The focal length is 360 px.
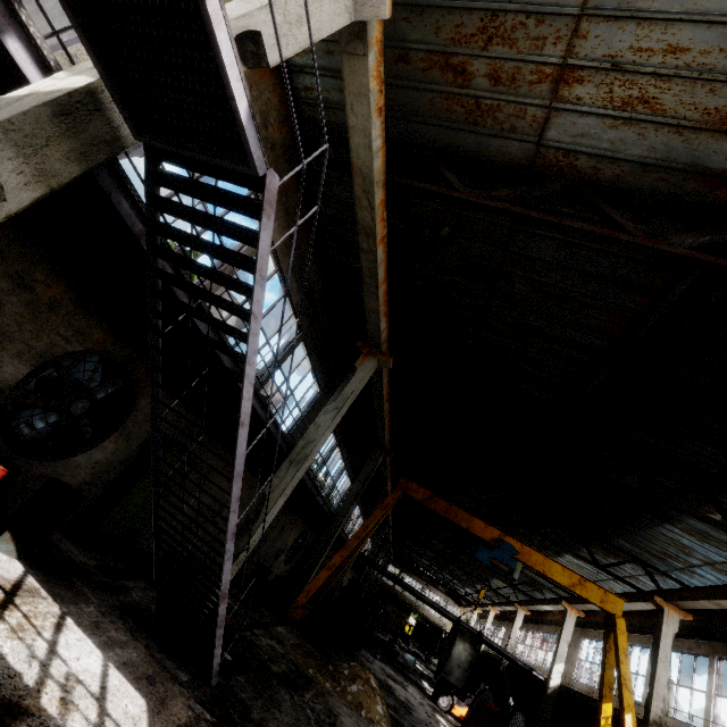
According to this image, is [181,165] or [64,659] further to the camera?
[64,659]

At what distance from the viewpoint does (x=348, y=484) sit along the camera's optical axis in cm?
2728

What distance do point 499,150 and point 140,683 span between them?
390 inches

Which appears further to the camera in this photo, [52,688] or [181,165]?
[52,688]

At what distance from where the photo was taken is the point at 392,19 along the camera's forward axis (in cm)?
615

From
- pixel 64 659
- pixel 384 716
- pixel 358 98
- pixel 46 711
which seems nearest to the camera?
pixel 46 711

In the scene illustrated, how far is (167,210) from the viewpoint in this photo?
313cm

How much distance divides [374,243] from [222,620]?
703cm

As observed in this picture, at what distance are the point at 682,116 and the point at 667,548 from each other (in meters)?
15.7

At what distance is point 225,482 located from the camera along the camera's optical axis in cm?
1202

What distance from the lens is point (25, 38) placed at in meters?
2.70

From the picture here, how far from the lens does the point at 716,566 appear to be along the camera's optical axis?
43.4 feet

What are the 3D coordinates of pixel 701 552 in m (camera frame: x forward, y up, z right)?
(13.12, -6.83, 12.20)

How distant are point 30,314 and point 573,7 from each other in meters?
8.94

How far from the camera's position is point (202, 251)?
10.1 feet

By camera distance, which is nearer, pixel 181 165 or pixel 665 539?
pixel 181 165

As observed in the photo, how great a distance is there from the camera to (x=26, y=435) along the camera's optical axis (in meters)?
6.74

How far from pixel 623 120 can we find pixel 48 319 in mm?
9470

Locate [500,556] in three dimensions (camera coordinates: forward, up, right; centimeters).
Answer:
(1445, -766, 544)

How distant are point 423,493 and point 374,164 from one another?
13814 mm

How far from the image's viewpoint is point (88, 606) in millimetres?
5410

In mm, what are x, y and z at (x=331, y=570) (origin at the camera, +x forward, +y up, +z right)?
(13797, -7869, -1229)

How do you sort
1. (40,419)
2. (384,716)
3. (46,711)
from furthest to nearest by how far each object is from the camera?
(384,716)
(40,419)
(46,711)
